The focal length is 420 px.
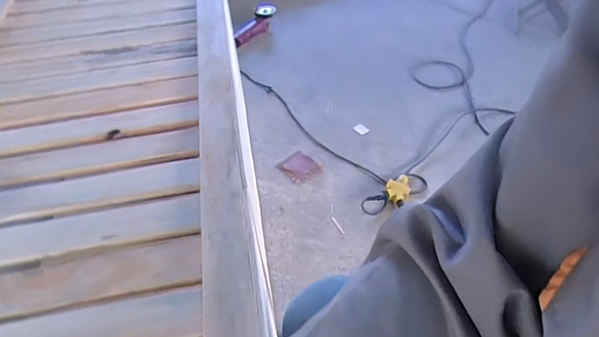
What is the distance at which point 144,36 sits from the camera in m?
0.946

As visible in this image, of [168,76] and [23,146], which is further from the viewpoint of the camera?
[168,76]

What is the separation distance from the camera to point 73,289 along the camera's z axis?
1.772 feet

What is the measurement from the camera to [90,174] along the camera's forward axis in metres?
0.672

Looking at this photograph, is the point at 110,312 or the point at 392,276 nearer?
the point at 392,276

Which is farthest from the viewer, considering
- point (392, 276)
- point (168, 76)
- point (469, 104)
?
point (469, 104)

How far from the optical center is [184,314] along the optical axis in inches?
19.73

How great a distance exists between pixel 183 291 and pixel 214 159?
218 millimetres

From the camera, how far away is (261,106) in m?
1.527

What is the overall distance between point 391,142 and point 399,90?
0.253 m

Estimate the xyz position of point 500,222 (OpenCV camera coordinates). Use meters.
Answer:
(0.108, 0.029, 0.229)

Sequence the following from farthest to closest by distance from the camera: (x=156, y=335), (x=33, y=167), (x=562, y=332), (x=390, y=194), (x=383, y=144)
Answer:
(x=383, y=144) → (x=390, y=194) → (x=33, y=167) → (x=156, y=335) → (x=562, y=332)

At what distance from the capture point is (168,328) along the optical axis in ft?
1.607

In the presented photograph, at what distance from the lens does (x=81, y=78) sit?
2.786 ft

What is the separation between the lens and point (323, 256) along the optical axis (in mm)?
1161

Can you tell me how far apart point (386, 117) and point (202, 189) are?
1019mm

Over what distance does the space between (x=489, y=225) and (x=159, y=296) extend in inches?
16.38

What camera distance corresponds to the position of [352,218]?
4.077 ft

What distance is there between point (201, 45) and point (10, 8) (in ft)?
1.927

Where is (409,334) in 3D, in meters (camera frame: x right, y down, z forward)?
(0.065, 0.099, 0.253)

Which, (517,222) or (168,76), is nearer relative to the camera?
(517,222)

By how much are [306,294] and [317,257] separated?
22.44 inches

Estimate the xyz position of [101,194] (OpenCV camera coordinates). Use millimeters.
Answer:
(-301, 39, 643)
